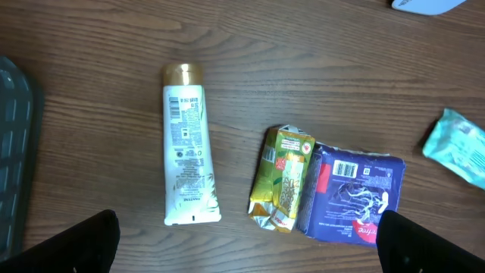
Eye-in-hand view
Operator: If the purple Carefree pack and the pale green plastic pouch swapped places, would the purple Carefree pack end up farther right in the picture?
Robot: yes
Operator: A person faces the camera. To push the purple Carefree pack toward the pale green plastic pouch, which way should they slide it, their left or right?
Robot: left
